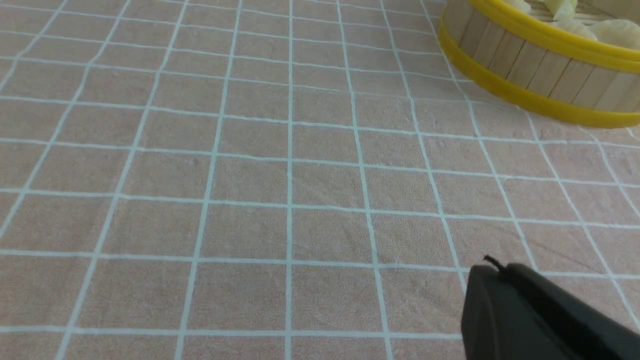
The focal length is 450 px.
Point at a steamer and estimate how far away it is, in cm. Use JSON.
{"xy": [525, 65], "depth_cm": 35.9}
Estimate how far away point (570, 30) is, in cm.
36.8
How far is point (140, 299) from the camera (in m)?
0.215
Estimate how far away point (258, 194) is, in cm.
27.0
